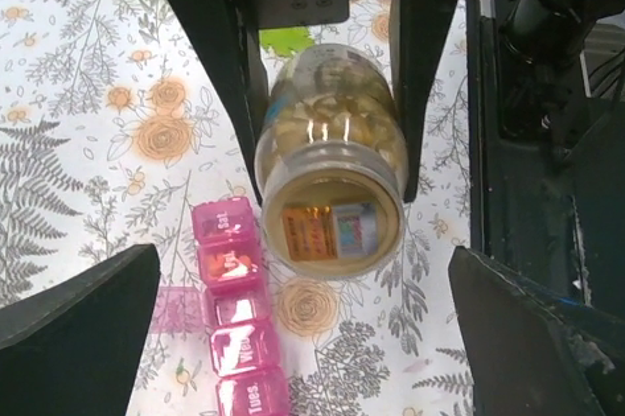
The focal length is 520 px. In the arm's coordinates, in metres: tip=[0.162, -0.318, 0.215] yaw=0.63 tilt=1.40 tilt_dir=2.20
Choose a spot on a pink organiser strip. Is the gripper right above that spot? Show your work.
Pink organiser strip: pixel (254, 402)
Going straight down, the gripper lands at: (304, 258)
Offset right in the image ≈ -0.028 m
Offset up in the image ≈ -0.014 m
Image right, in the arm's axes = (cos(yaw), sin(yaw)) = (cos(0.63), sin(0.63)) = (0.808, 0.589)
Image up, in the arm's axes = (-sin(yaw), cos(yaw)) = (-0.589, 0.808)
Move = offset right × image right + offset up × image up = -0.028 × (0.808, 0.589) + (-0.014) × (-0.589, 0.808) = (-0.014, -0.028) m
New position = tip + move = (0.162, -0.318) + (-0.014, -0.028) = (0.148, -0.346) m
Distance to move = √((-0.014)² + (-0.028)²) = 0.031 m
Lined up (within 0.02 m)? 0.031 ≥ 0.02, so no
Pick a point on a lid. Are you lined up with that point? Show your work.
Lid: pixel (333, 201)
Going straight down, the gripper lands at: (304, 258)
Offset right in the image ≈ 0.007 m
Offset up in the image ≈ 0.008 m
Image right, in the arm's axes = (cos(yaw), sin(yaw)) = (cos(0.63), sin(0.63)) = (0.808, 0.589)
Image up, in the arm's axes = (-sin(yaw), cos(yaw)) = (-0.589, 0.808)
Move = offset right × image right + offset up × image up = 0.007 × (0.808, 0.589) + 0.008 × (-0.589, 0.808) = (0.001, 0.011) m
New position = tip + move = (0.162, -0.318) + (0.001, 0.011) = (0.163, -0.307) m
Distance to move = √(0.001² + 0.011²) = 0.011 m
Lined up (within 0.02 m)? 0.011 < 0.02, so yes
